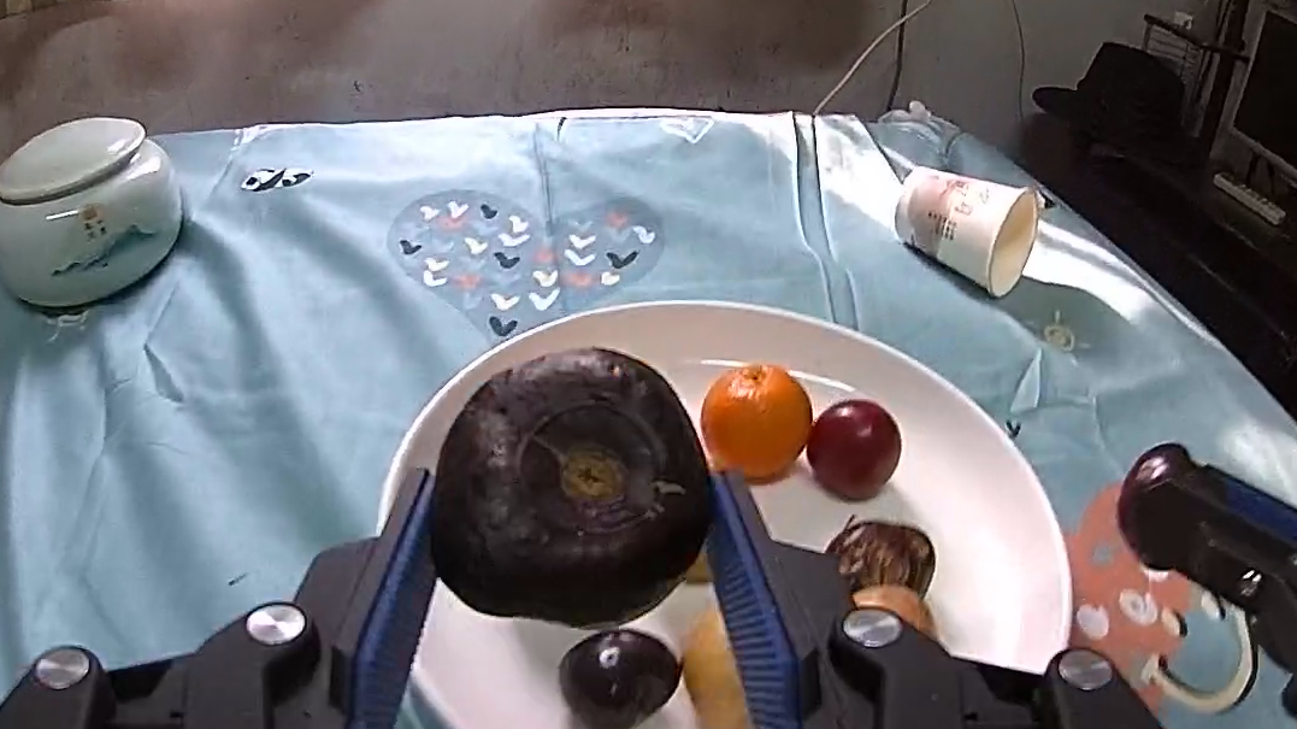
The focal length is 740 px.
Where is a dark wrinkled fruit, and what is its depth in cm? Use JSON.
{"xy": [573, 480], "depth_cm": 10.6}
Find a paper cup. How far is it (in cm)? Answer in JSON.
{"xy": [976, 224], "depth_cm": 40.5}
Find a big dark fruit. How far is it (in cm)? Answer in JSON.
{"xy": [614, 676], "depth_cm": 19.4}
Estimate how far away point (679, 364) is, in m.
0.346
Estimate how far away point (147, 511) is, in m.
0.266
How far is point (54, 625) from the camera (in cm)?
21.0
